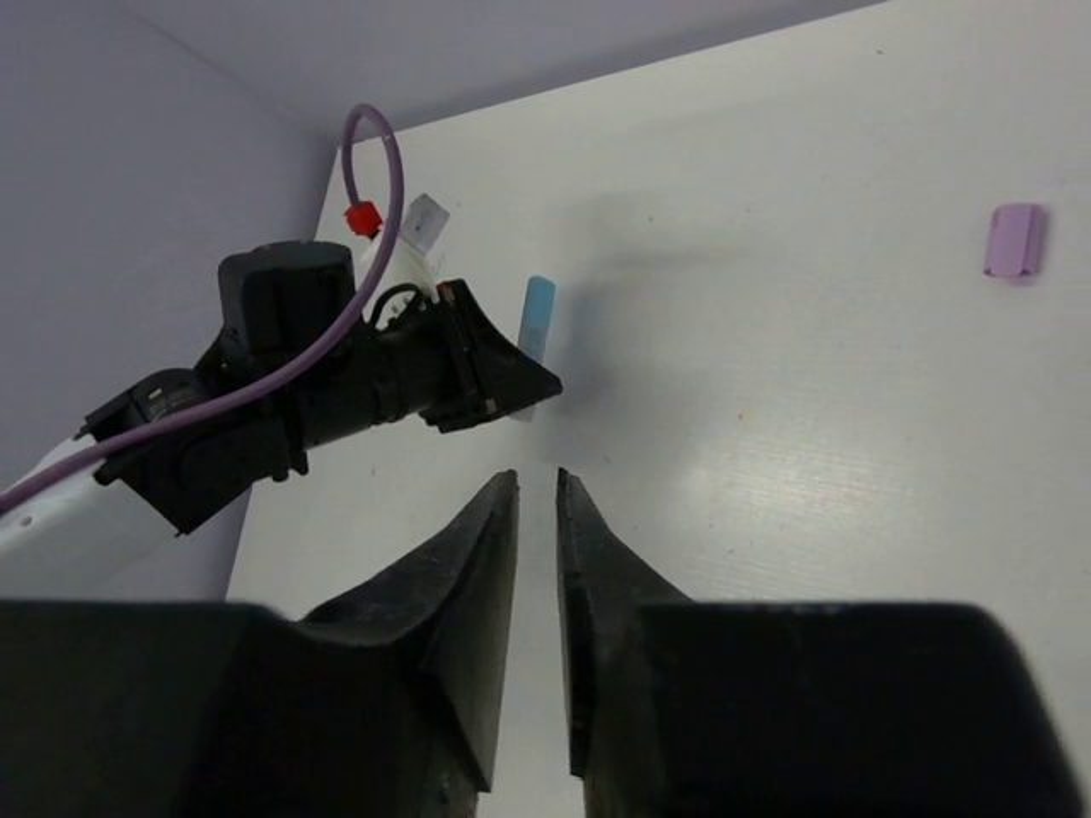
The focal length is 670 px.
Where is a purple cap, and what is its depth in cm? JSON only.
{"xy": [1013, 254], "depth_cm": 36.2}
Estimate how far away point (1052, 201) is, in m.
0.37
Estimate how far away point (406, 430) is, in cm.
65.6
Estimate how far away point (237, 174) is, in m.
0.79
